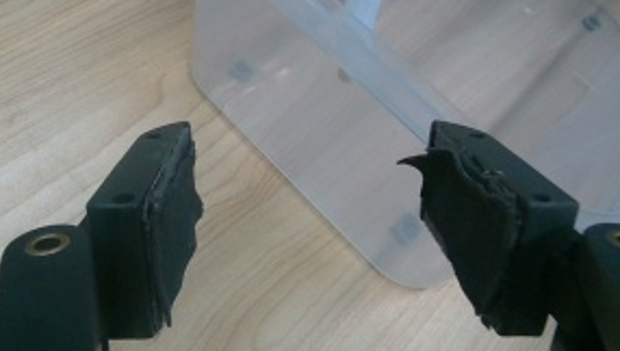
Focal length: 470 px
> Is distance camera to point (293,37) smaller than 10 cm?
No
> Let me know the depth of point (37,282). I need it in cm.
It's 6.2 cm away.
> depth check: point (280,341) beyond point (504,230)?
Yes
